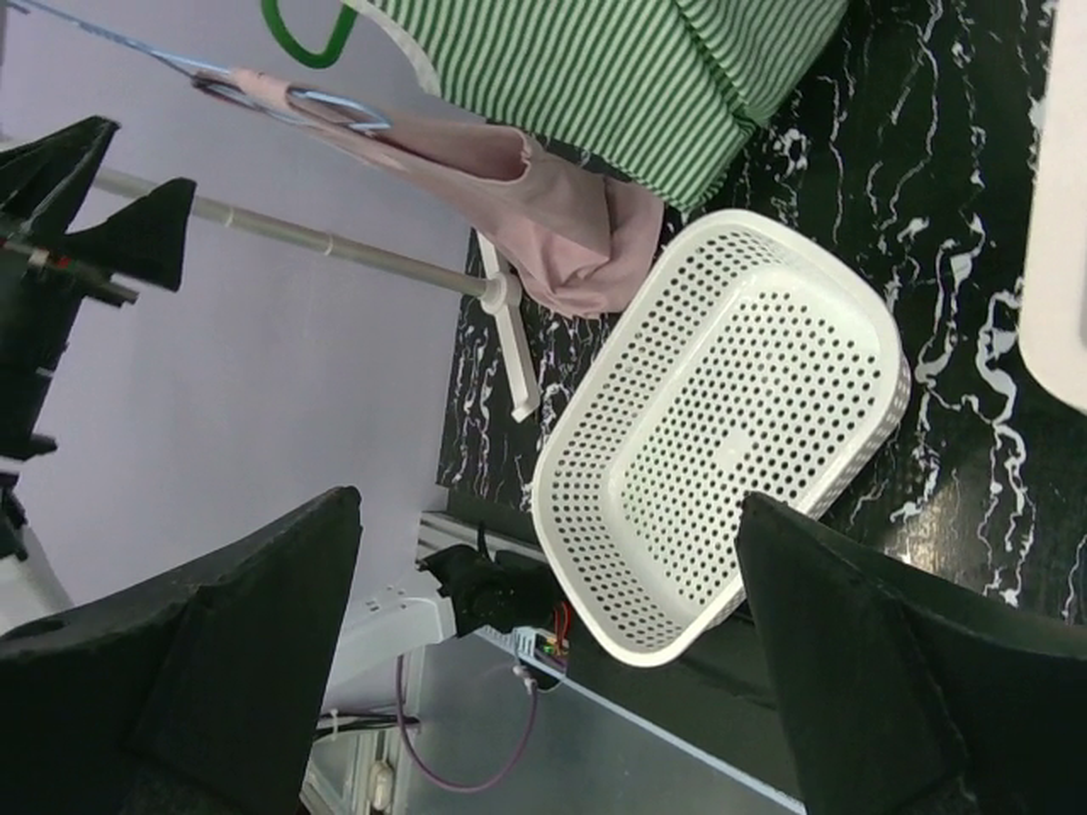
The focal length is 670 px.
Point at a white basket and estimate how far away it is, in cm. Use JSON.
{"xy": [753, 372], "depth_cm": 58.2}
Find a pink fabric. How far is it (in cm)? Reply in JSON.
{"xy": [580, 233], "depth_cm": 67.7}
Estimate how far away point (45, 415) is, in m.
0.709
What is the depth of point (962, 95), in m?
0.479
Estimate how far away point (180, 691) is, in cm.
7.9
